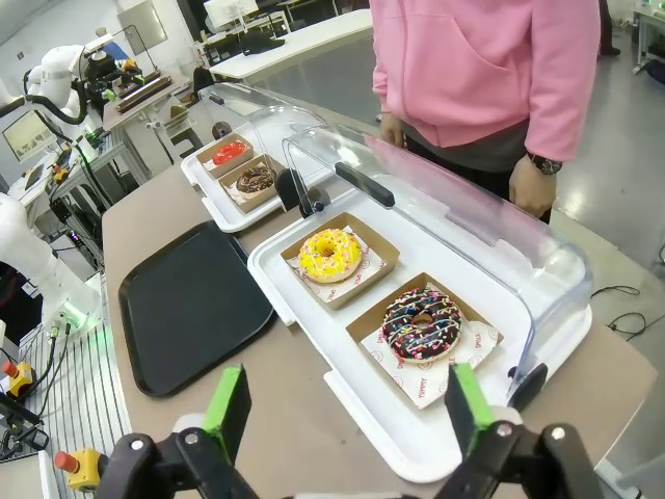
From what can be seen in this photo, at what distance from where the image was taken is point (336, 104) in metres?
2.784

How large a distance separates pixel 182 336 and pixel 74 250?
224.4cm

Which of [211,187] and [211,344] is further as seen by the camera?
[211,187]

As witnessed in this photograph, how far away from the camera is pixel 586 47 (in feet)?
1.247

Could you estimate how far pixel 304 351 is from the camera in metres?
0.485

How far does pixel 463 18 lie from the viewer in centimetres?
45.7

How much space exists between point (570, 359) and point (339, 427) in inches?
11.20

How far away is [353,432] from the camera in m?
0.391

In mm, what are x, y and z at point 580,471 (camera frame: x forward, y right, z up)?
(67, 61, -52)

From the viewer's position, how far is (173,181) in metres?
0.963

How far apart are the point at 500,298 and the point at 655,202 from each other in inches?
72.00

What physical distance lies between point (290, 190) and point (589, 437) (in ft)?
2.008

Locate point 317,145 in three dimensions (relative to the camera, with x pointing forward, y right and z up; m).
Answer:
(0.469, -0.020, 0.146)

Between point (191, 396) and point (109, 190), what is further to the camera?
point (109, 190)

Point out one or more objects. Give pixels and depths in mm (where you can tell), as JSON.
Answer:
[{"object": "clear lid", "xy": [468, 208]}, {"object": "yellow donut", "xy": [329, 255], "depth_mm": 565}]

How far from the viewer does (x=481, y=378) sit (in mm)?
384

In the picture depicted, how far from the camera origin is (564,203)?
1.644 m

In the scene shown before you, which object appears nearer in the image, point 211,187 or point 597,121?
point 211,187
